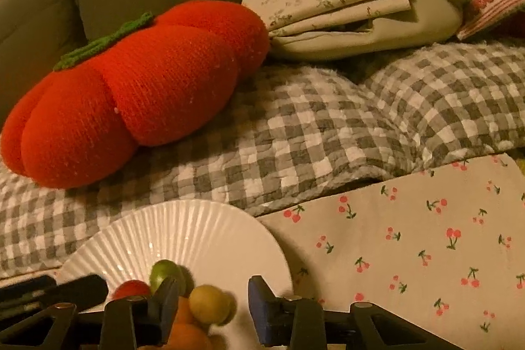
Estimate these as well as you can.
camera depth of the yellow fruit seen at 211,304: 0.202 m
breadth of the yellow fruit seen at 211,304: 0.027 m
